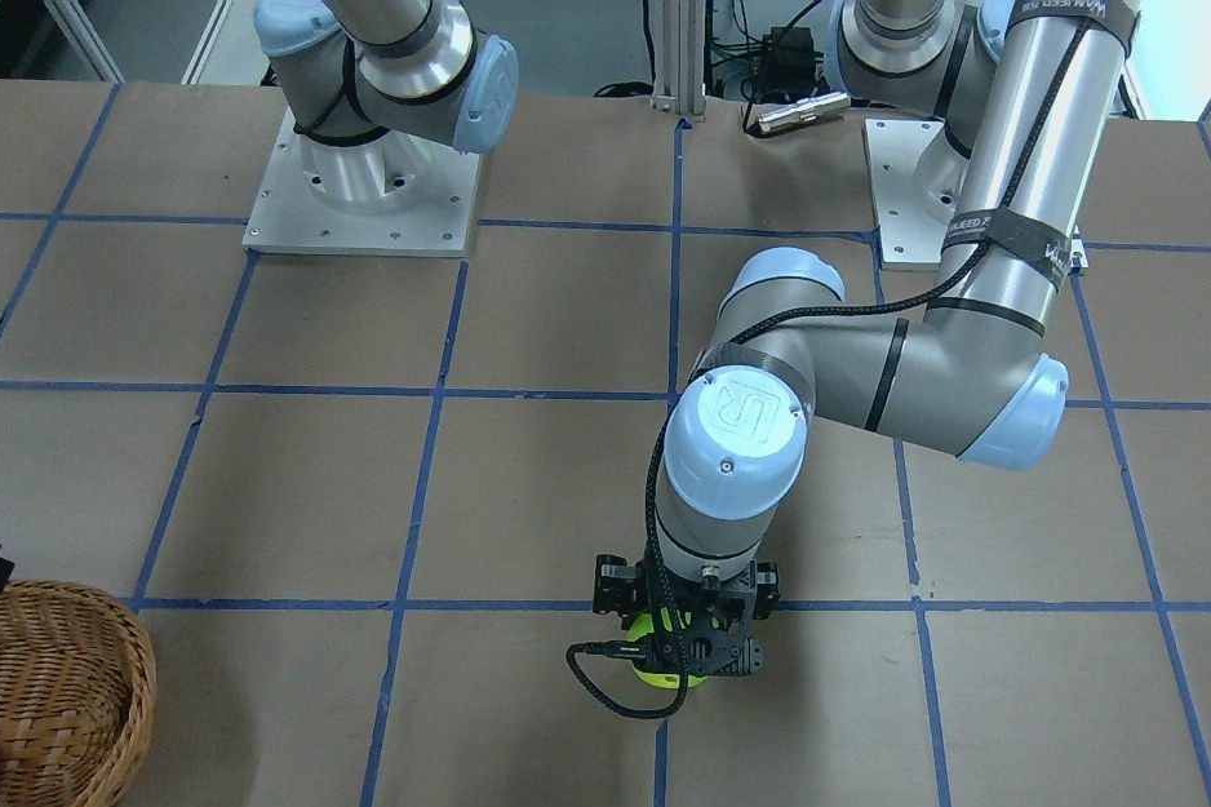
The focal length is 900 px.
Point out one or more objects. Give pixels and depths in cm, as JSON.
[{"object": "black power adapter", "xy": [785, 57], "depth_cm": 223.8}]
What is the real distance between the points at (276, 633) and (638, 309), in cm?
49.7
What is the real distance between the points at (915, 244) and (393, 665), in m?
0.740
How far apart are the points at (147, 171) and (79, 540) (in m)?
0.500
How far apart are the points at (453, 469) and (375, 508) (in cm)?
8.4
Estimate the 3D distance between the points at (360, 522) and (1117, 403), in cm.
80.5
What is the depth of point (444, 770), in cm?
77.0
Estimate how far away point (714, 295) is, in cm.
103.9
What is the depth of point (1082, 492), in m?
0.938
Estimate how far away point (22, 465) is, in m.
0.895
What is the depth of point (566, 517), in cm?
89.6
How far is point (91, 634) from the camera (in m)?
0.772
